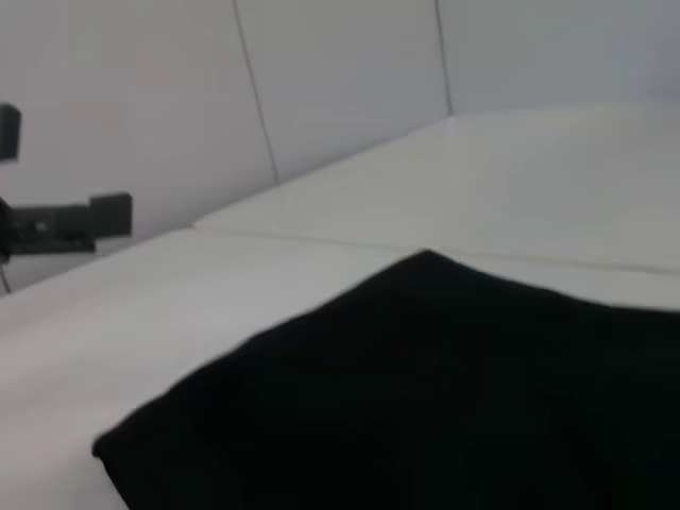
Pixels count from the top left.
point <646, 171> compared to point <118, 384>, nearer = point <118, 384>
nearer the camera, point <401, 394> or point <339, 35> = point <401, 394>
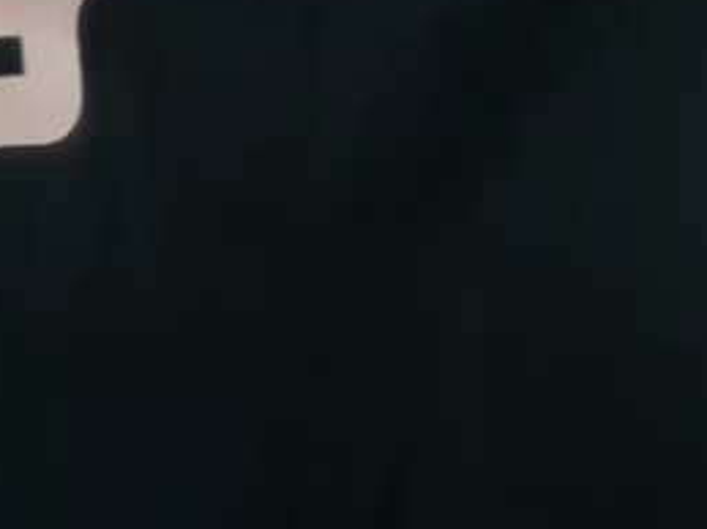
point <129, 456> compared to point <612, 290>, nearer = point <612, 290>
nearer the camera, point <304, 83> or point <645, 246> = point <645, 246>
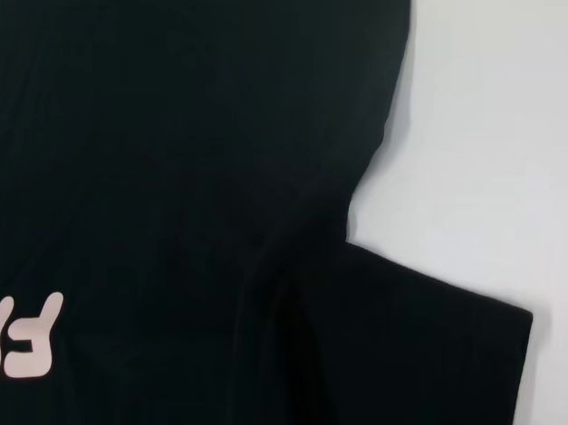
point <507, 54> compared to point <184, 69>, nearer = point <507, 54>
nearer the camera, point <6, 325> or point <78, 115> = point <6, 325>
